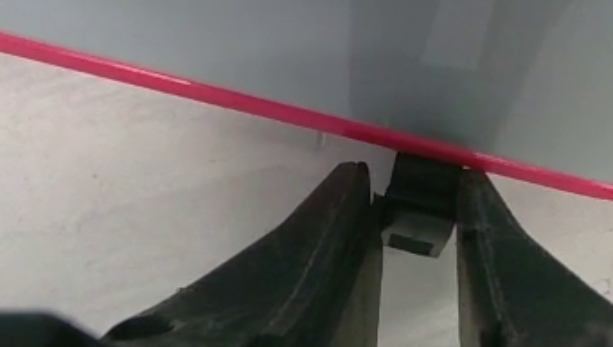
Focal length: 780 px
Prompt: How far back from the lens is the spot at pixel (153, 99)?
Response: about 0.162 m

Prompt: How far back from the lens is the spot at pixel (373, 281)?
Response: about 0.125 m

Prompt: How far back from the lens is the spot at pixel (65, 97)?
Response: about 0.162 m

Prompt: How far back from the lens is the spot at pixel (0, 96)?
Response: about 0.162 m

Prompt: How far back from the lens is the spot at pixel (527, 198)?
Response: about 0.166 m

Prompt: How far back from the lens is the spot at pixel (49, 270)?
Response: about 0.171 m

